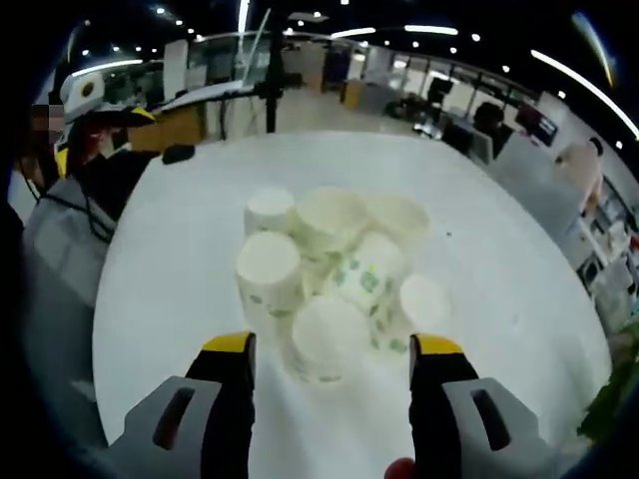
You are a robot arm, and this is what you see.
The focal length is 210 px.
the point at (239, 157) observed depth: 0.435 m
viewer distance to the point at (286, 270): 0.155 m
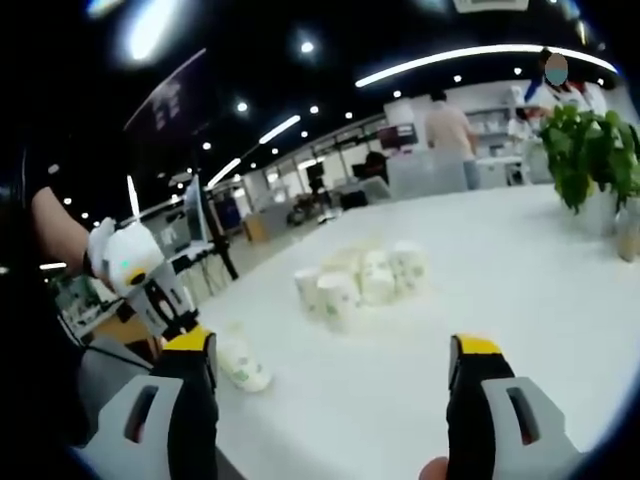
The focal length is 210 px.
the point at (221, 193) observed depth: 4.981 m
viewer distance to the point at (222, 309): 0.500 m
